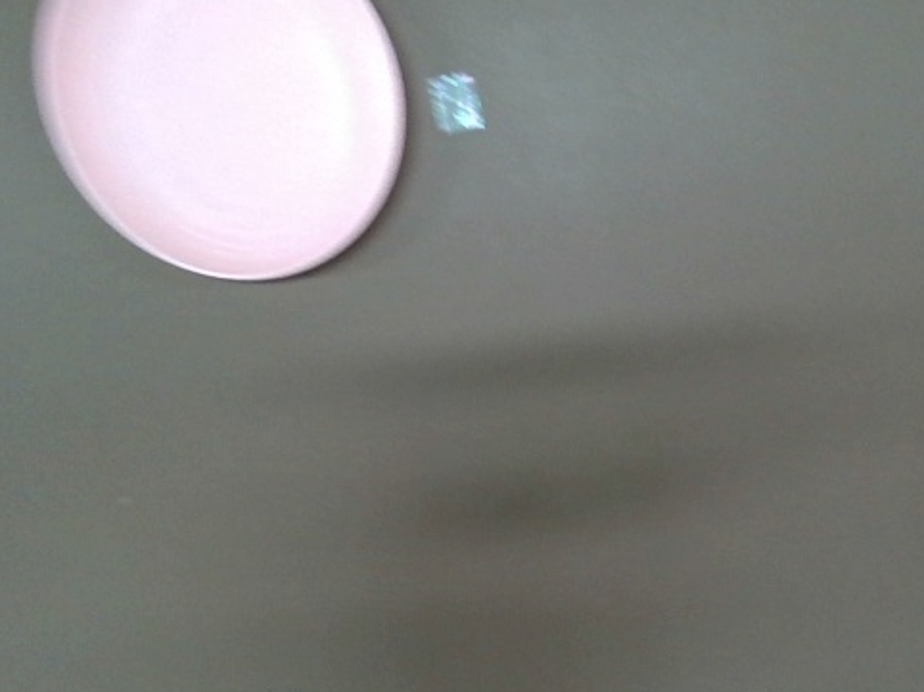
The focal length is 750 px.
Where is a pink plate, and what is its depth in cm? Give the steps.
Position in the image: (217, 115)
Opposite edges: (43, 122), (405, 122)
Size in the image = 405 − 43 = 362 px
Physical size ≈ 20.4 cm
Depth = focal length × physical size / size in the image = 750 × 20.4 / 362 = 42.3 cm
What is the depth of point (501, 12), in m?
0.432
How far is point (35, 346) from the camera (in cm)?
47.9
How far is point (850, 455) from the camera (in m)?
0.513
